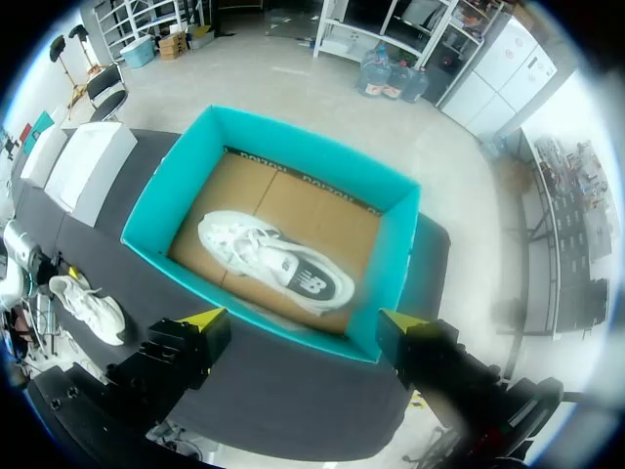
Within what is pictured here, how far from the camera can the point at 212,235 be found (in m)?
0.325

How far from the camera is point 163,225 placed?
1.046 ft

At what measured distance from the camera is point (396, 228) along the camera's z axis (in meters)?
0.341

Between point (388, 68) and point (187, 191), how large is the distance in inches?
78.88

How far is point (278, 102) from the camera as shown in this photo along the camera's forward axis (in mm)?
1486

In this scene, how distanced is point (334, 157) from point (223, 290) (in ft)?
1.017

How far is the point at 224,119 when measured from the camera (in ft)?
1.079

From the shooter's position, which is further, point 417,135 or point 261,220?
point 417,135

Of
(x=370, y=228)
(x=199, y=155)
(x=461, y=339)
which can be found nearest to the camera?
(x=199, y=155)

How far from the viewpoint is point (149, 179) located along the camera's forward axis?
402 millimetres

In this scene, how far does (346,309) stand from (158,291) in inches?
15.36

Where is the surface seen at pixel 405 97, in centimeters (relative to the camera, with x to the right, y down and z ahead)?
(107.3, -148.9, 166.1)

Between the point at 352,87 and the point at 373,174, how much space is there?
1.975 meters

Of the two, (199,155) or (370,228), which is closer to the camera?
(199,155)

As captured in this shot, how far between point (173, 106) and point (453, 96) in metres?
3.021

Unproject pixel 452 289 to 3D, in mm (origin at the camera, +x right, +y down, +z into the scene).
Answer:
(1092, 402, 1217)

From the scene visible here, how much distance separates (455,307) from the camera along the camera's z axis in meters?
1.183

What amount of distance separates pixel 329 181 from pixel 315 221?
8.6 cm

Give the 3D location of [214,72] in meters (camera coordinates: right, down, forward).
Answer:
(-0.994, -1.765, 1.549)

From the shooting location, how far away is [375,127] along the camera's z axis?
1.530 meters

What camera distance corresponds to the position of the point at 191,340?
6.5 cm

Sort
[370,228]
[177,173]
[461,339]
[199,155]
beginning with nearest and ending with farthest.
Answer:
[177,173] → [199,155] → [370,228] → [461,339]
